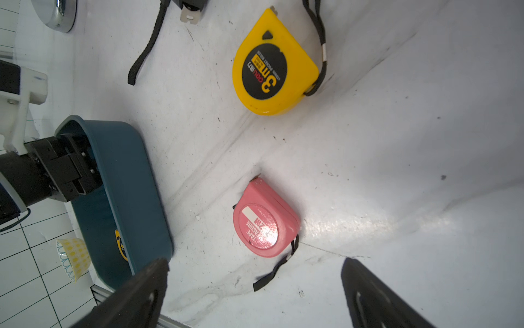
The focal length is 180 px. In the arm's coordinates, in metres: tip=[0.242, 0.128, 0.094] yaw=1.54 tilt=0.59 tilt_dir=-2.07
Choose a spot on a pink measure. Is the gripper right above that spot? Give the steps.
Pink measure: pixel (265, 218)
Where the gripper would land: (303, 206)
Offset right in the picture ~ -0.028 m
Offset up in the picture ~ -0.009 m
Picture right, in the arm's axes = (cos(yaw), sin(yaw)) = (cos(1.54), sin(1.54)) = (0.031, 1.000)
Picture up, in the arm's axes = (-sin(yaw), cos(yaw)) = (-1.000, 0.031)
Move = offset right * picture right + offset up * picture up = -0.028 * (0.031, 1.000) + (-0.009) * (-1.000, 0.031) = (0.008, -0.028) m
New position = tip + move = (0.242, 0.128) + (0.008, -0.028) = (0.250, 0.100) m
Length of the move = sqrt(0.008**2 + (-0.028)**2) = 0.029 m
Lined up (within 0.02 m)? 0.029 >= 0.02, so no
